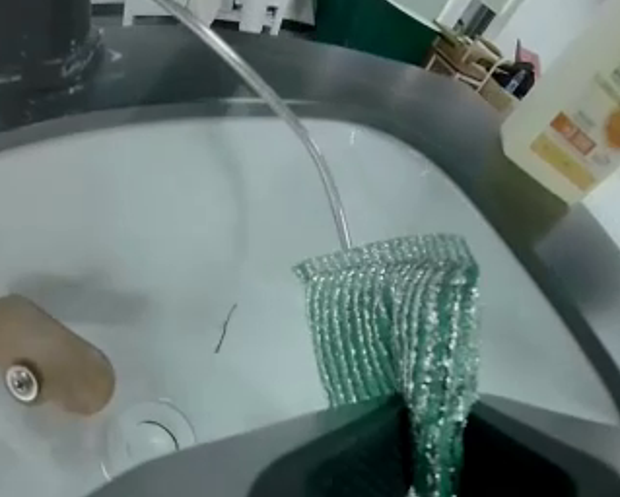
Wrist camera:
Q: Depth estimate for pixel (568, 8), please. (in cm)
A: 212.6
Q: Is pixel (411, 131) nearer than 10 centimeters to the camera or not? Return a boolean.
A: false
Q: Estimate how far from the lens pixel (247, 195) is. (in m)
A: 0.186
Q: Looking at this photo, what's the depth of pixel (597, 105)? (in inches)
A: 5.1
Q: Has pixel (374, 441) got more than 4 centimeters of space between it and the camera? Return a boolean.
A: true
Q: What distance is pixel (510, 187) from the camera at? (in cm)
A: 18.2
